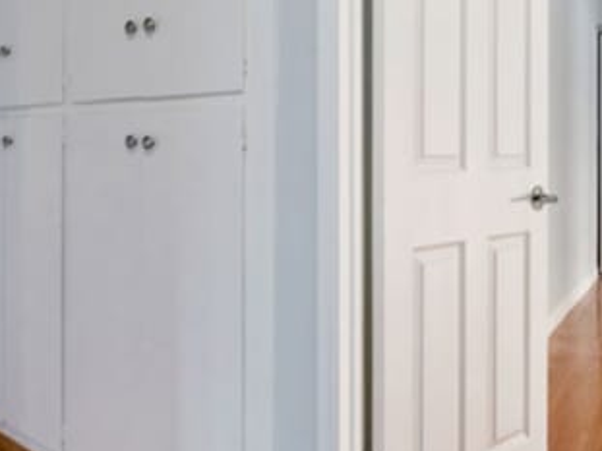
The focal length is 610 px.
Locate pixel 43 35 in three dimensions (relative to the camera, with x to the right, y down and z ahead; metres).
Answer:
(-0.88, -0.65, 1.94)

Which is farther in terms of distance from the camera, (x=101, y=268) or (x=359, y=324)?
(x=101, y=268)

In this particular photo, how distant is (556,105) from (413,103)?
2608 mm

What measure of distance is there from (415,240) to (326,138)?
36cm

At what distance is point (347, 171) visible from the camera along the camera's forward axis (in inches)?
54.0

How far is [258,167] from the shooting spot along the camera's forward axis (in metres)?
1.47

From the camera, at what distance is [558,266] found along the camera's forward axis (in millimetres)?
3950

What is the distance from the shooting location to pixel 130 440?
1.76 meters

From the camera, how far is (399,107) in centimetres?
148

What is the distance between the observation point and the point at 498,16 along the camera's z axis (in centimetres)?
175

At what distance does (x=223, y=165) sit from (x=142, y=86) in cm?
38

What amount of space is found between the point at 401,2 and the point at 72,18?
1.05m

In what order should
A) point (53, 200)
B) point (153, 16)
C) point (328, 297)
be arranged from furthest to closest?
point (53, 200), point (153, 16), point (328, 297)

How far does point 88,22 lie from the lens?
1798 mm

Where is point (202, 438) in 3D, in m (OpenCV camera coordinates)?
(-0.26, 0.56, 1.61)

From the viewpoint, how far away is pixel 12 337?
83.1 inches

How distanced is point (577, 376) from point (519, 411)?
1.37 meters

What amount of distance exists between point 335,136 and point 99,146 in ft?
2.69

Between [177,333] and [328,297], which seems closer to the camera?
[328,297]

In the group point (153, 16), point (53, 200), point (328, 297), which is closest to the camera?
point (328, 297)

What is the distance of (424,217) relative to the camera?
1567 millimetres

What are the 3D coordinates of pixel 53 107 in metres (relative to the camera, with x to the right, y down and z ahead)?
(-0.83, -0.40, 1.92)

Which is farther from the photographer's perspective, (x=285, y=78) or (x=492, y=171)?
(x=492, y=171)
